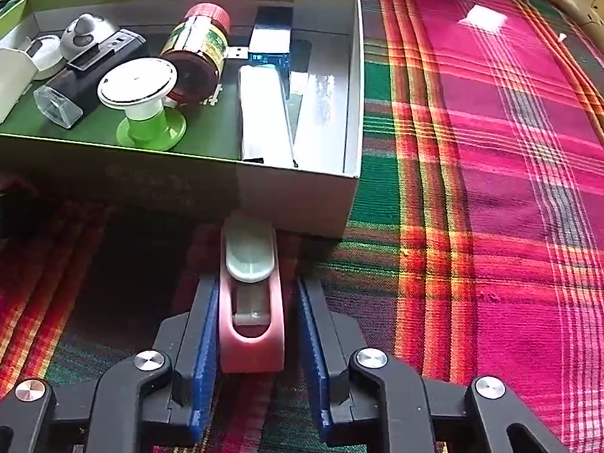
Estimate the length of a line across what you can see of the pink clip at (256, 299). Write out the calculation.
True size ≈ 1.7 cm
Opposite edges: (219, 299), (281, 299)
Apparent size = 281 − 219 = 62 px
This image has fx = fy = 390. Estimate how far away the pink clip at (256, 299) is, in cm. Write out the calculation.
Distance = focal length × true size / apparent size = 390 × 1.7 / 62 = 10.7 cm
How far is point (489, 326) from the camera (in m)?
0.115
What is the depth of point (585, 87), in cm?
20.3
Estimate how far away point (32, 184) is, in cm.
15.5
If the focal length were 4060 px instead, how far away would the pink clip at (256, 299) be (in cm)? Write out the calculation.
Distance = focal length × true size / apparent size = 4060 × 1.7 / 62 = 111.3 cm
